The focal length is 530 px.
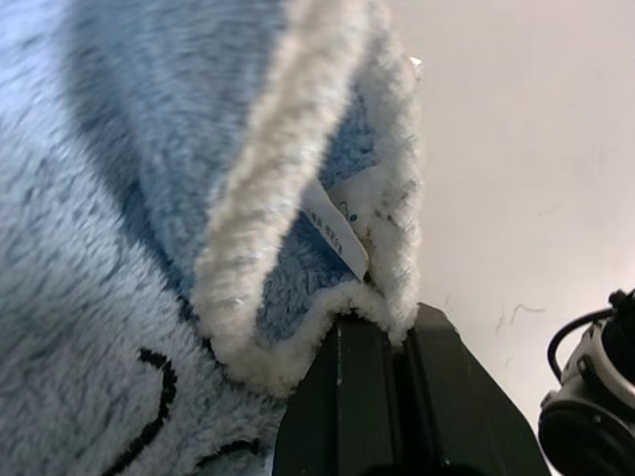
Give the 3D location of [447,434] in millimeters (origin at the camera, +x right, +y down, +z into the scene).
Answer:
(16, 24, 63)

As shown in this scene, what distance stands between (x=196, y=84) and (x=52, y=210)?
0.029 m

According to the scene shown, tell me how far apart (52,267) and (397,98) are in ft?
0.188

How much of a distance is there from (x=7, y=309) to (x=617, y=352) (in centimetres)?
29.6

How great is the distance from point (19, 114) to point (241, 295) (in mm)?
43

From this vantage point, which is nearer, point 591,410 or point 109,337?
point 109,337

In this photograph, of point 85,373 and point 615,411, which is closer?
point 85,373

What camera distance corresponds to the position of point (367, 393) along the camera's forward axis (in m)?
0.068

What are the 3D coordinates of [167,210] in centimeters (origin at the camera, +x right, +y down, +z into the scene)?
(-2.4, -0.4, 8.4)

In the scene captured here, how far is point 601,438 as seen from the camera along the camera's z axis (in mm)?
279

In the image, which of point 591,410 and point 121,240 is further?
point 591,410

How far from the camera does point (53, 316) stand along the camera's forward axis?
7.7 cm

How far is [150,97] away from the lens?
82 millimetres

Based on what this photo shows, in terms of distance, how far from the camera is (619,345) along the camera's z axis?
0.276 meters

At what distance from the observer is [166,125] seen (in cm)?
8.1

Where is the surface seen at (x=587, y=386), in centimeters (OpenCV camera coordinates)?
(15.7, 8.6, 29.4)

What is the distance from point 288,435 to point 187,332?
2.9cm

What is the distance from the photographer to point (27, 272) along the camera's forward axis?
77 millimetres

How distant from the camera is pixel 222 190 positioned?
80mm

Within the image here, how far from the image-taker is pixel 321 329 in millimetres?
86
